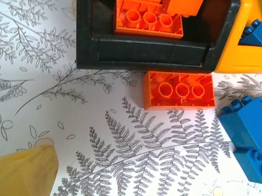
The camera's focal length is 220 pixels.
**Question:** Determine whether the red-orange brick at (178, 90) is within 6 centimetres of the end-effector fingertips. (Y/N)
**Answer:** N

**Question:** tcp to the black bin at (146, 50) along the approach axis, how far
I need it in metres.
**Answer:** about 0.093 metres

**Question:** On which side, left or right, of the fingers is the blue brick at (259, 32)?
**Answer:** right

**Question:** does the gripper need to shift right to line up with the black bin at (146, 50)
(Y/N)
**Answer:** N

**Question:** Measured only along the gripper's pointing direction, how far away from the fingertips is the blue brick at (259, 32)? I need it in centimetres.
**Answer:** about 15.6 centimetres

